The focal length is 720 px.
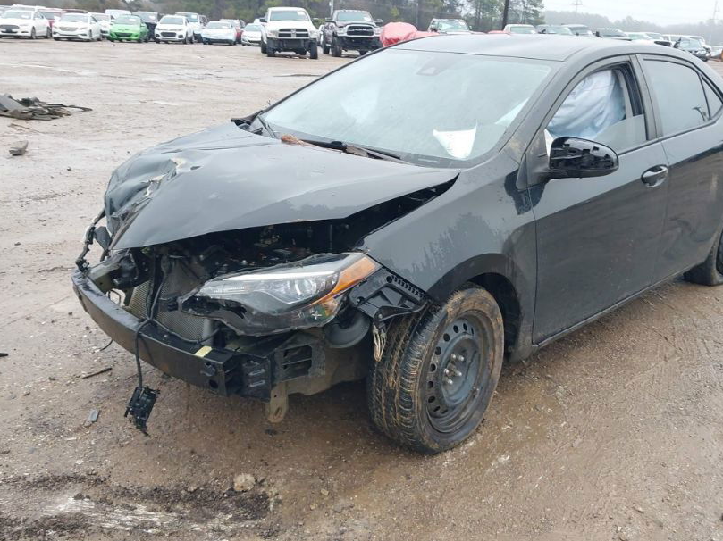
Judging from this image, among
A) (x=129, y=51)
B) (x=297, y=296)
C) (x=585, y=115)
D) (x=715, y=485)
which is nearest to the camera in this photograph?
(x=297, y=296)

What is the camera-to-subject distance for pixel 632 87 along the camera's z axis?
3.97 meters

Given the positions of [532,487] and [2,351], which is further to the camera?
[2,351]

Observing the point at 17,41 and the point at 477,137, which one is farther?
the point at 17,41

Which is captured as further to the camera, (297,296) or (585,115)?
(585,115)

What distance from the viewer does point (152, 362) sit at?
9.46 feet

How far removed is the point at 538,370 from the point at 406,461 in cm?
116

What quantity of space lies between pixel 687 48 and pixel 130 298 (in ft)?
148

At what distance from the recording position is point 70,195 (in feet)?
23.0

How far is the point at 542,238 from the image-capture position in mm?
3251

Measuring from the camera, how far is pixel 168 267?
305cm

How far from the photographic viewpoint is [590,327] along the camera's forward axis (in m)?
4.49

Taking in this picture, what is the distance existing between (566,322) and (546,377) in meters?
0.41

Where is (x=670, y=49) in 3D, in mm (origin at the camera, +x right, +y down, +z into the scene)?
(1994, -1427, 4515)

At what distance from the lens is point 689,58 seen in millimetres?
4719

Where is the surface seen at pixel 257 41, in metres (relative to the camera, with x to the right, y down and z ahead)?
(-5.68, -12.62, 39.70)

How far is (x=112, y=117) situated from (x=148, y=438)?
9.34 meters

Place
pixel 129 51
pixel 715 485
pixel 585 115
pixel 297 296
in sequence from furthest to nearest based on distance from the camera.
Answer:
pixel 129 51 > pixel 585 115 > pixel 715 485 > pixel 297 296

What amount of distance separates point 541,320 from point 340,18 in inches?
1224

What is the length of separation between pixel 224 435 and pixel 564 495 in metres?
1.50

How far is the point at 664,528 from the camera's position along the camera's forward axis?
9.02ft

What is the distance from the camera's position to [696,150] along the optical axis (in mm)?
4265

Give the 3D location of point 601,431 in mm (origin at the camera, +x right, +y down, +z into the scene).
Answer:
(1147, 770, 3384)
